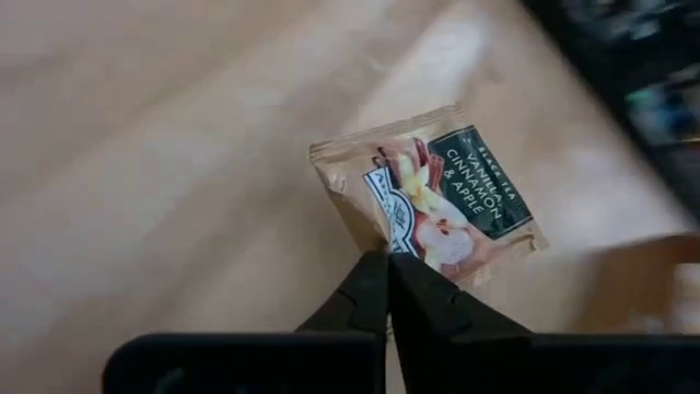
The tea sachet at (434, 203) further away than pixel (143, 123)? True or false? True
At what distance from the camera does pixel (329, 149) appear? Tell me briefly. Maybe 12.0cm.
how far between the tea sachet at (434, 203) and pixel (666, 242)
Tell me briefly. It's about 17.3cm.
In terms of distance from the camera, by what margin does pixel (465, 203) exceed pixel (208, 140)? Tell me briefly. 2.1cm.
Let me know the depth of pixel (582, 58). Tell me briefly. Its depth is about 35.0cm.
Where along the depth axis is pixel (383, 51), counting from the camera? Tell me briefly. The camera is 18.3cm from pixel (383, 51).
